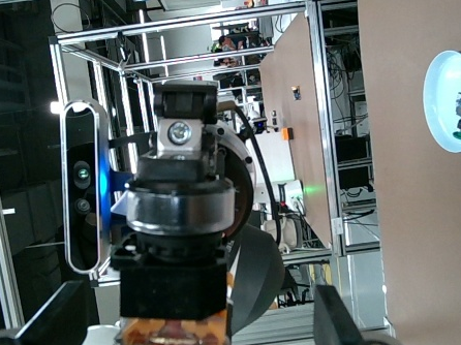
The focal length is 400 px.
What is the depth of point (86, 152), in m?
0.273
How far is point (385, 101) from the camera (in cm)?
105.1
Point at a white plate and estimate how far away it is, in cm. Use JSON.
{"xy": [453, 72], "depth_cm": 70.8}
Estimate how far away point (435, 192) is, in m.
0.842
